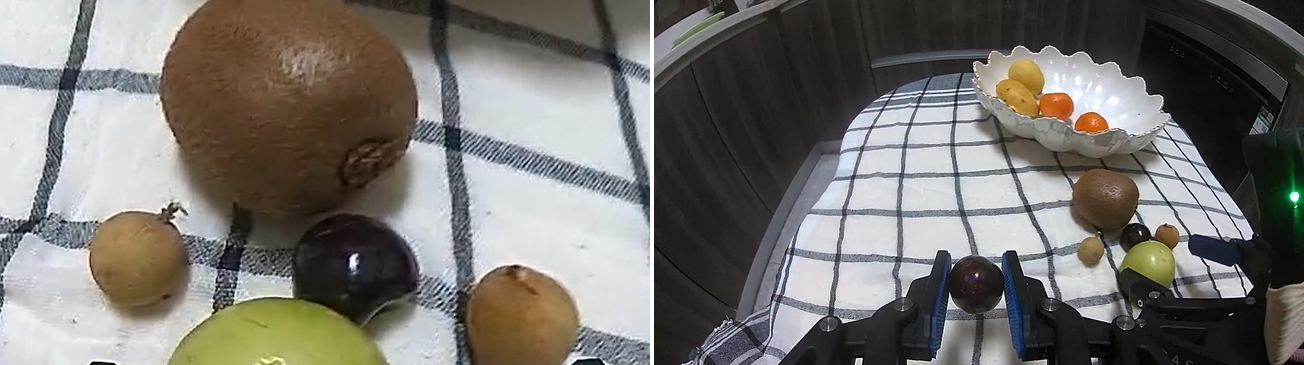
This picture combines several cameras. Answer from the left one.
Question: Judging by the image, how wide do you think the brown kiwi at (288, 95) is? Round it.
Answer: Approximately 6 centimeters

